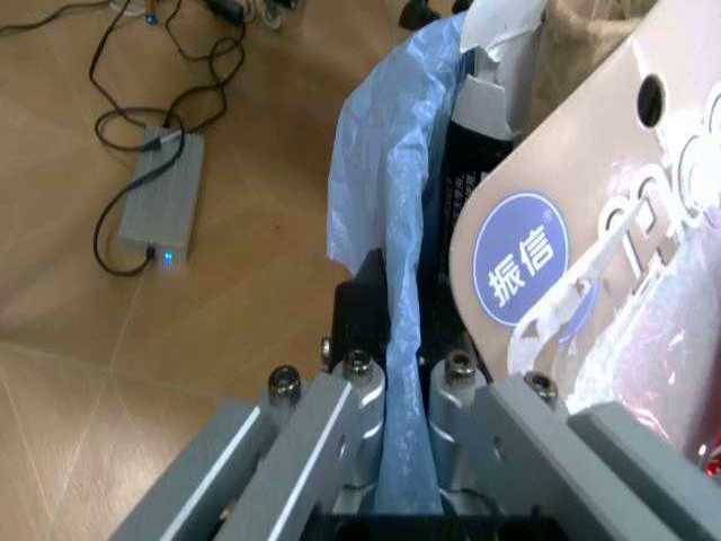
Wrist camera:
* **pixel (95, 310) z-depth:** 75.0 centimeters
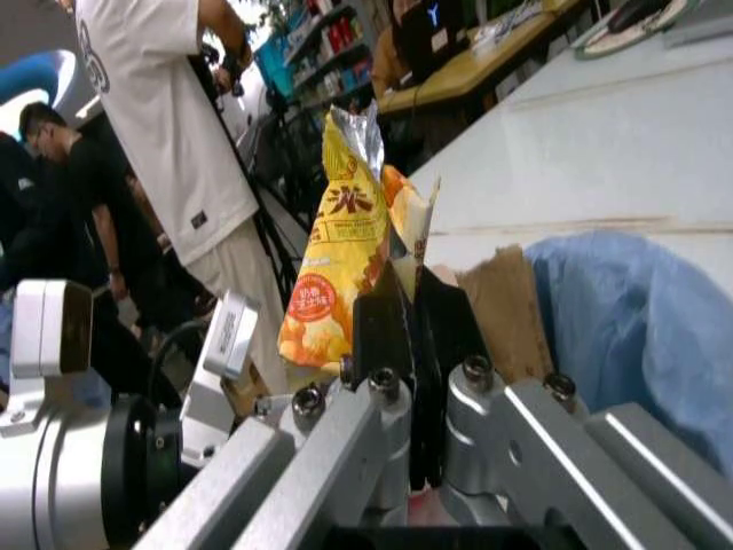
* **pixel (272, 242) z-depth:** 141.6 centimeters
